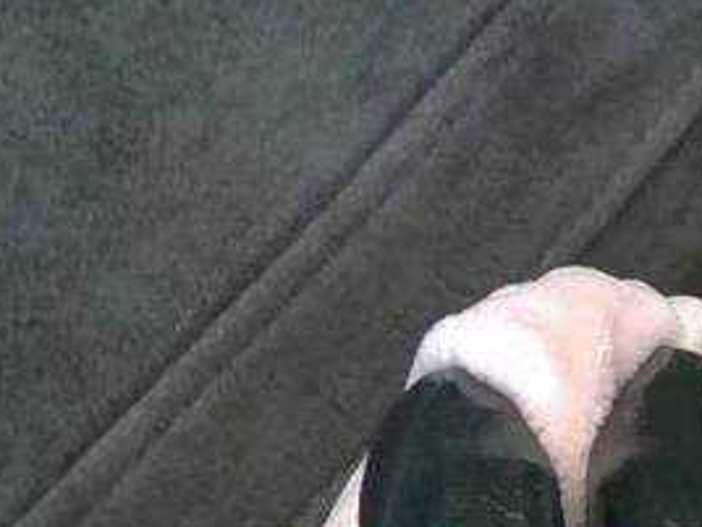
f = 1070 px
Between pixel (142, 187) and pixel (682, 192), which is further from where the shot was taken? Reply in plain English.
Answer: Pixel (682, 192) sits farther back.
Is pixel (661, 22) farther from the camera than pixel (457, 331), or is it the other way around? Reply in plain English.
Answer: Pixel (661, 22) is more distant.
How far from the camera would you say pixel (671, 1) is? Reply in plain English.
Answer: The camera is 18.4 centimetres from pixel (671, 1).
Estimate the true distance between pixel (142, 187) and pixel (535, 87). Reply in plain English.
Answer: About 6.5 centimetres, straight-line.
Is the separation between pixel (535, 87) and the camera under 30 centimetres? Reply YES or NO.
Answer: YES
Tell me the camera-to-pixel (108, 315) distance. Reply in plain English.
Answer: 15.4 centimetres.
